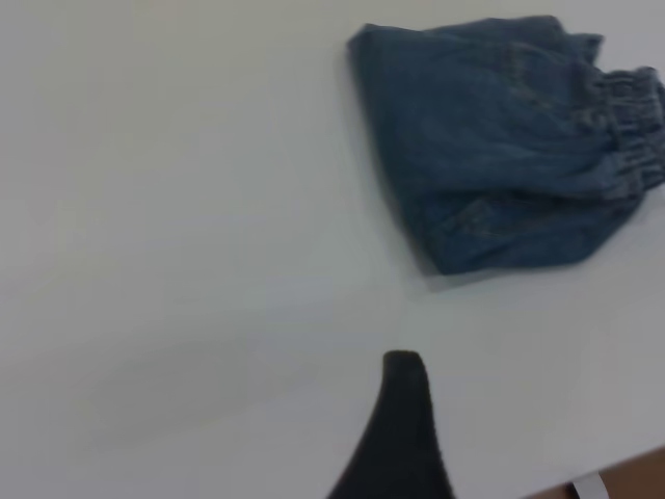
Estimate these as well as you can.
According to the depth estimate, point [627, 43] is 0.70 m from the camera.
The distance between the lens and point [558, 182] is 0.51 m.
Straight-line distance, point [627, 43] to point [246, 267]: 0.49 m.
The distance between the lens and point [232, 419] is 0.43 m.
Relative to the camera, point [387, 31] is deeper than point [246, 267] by 0.11 m.
